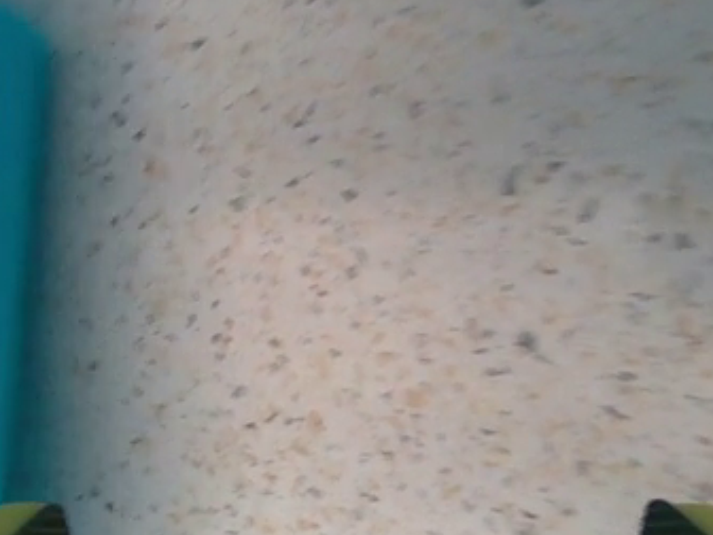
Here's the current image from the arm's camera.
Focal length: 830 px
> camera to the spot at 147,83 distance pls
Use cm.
Approximately 19.9 centimeters.
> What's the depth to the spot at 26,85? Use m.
Roughly 0.199 meters from the viewpoint.
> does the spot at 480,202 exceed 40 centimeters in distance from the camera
No.
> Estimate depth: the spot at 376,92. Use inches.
About 7.0 inches.
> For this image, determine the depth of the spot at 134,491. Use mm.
I'd estimate 205 millimeters.
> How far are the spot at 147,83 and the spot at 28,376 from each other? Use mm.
Just about 83 millimeters.
